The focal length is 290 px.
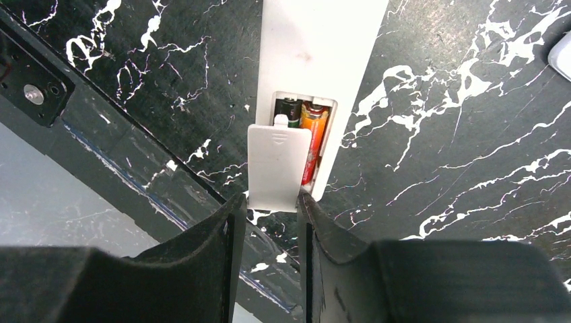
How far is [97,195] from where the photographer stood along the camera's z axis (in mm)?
350

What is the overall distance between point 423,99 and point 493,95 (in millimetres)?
48

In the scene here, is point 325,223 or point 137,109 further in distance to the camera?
point 137,109

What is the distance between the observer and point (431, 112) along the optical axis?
227 millimetres

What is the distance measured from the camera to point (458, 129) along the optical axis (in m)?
0.23

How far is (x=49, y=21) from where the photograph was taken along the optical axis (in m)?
0.25

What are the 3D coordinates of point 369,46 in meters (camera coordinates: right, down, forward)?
(0.025, -0.035, 0.088)

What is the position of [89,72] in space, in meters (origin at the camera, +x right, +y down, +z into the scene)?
(-0.180, -0.085, 0.265)

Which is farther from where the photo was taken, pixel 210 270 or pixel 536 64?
pixel 536 64

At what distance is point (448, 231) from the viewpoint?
0.925 ft

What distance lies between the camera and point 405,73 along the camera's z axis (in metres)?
0.22

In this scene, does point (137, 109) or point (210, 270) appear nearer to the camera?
point (210, 270)

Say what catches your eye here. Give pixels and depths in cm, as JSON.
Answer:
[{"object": "white battery cover", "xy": [275, 165], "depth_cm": 12.4}]

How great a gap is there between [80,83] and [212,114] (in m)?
0.14

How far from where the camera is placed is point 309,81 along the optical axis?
97mm

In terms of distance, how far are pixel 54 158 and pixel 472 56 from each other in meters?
0.42

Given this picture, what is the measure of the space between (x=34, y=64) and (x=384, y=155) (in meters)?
0.33

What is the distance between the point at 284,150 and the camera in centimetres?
11.7
